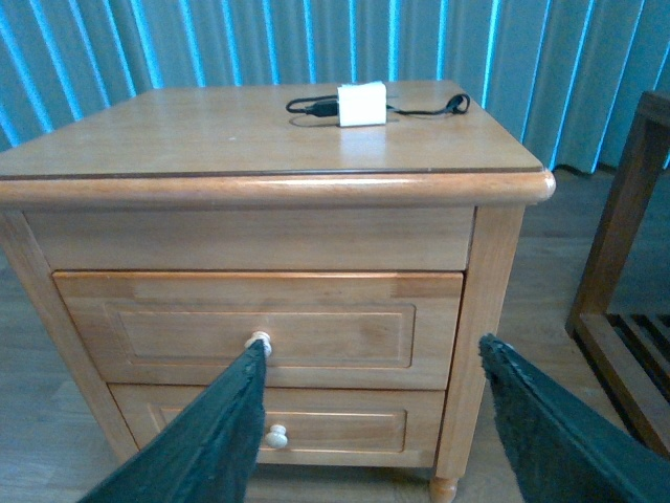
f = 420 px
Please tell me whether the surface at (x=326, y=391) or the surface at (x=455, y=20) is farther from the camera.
the surface at (x=455, y=20)
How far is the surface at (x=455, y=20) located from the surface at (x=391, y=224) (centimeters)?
134 centimeters
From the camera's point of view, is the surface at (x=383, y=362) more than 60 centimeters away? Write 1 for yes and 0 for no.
0
